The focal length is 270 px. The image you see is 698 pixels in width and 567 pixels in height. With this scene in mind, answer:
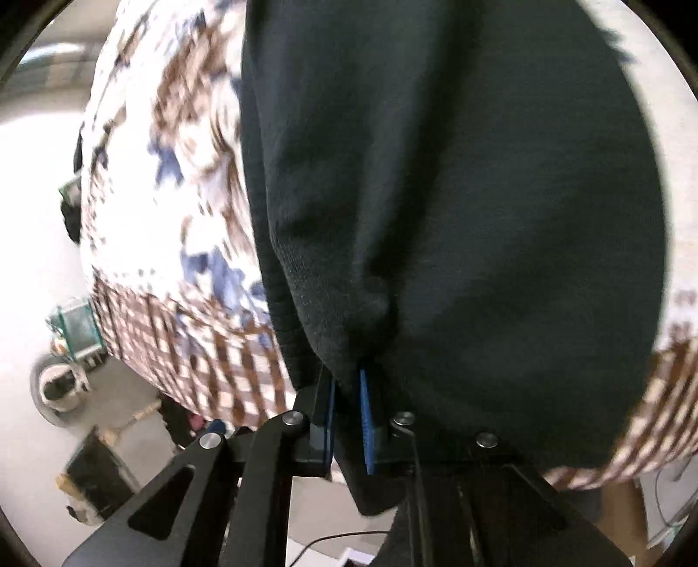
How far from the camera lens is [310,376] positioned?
14.5cm

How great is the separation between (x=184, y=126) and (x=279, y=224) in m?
0.220

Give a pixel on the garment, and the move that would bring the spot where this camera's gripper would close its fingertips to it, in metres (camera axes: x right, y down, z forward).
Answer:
[458, 196], offset (0.057, -0.087, -0.008)

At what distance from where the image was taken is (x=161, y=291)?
304 millimetres

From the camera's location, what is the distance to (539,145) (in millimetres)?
95

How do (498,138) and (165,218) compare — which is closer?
(498,138)

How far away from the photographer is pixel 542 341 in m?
0.116

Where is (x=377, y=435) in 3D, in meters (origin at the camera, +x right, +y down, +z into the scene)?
(0.009, 0.042, 0.071)

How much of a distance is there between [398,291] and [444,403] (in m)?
0.070

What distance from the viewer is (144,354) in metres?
0.406

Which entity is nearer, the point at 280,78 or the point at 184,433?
the point at 280,78

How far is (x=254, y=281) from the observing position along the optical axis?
231 mm

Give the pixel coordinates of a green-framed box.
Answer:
[76,323]

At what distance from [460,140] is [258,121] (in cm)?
13.9

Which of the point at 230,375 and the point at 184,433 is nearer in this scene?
the point at 230,375

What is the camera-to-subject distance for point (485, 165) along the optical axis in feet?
0.367

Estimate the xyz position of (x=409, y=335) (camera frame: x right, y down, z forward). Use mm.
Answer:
(34, 21, 139)

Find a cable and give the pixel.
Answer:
(339, 535)

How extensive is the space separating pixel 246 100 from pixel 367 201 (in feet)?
0.463

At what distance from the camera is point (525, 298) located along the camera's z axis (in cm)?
11.8
